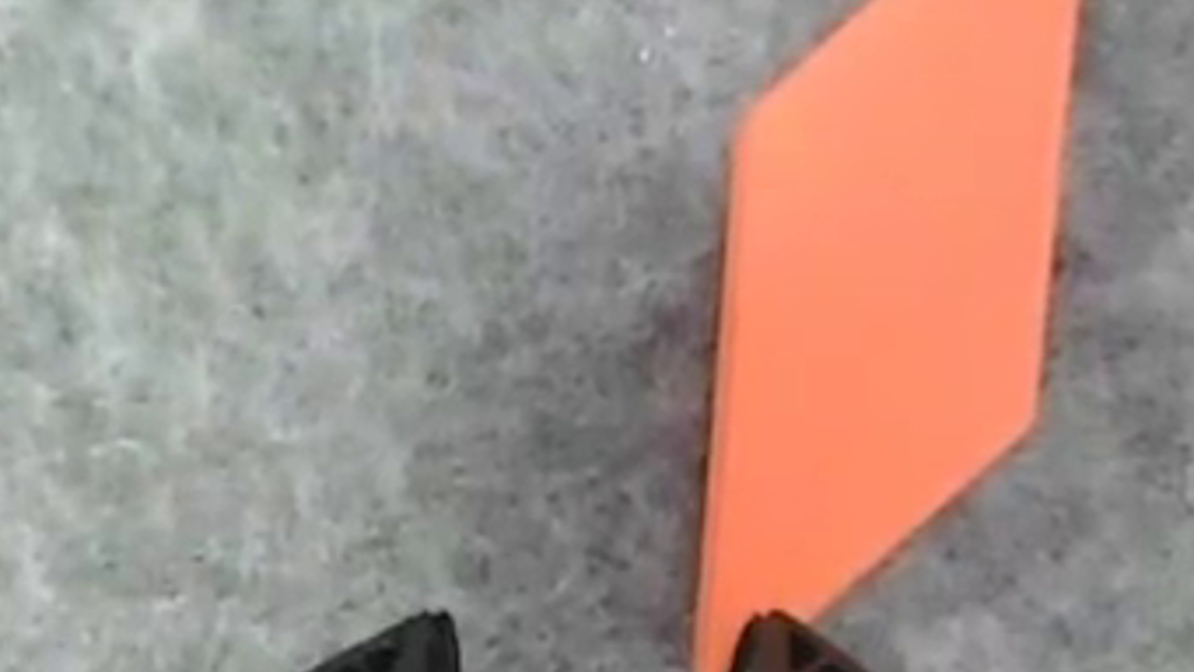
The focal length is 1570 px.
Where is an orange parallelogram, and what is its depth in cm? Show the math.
Position in the image: (894, 176)
Opposite edges: (727, 241), (1047, 274)
Apparent size = √((1047 − 727)² + (274 − 241)²) = 322 px
Real size ≈ 2.6 cm
Distance from the camera = focal length × real size ÷ apparent size = 1570 × 2.6 ÷ 322 = 12.7 cm
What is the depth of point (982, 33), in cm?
12.5
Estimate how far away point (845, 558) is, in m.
0.13
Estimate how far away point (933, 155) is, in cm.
12.6
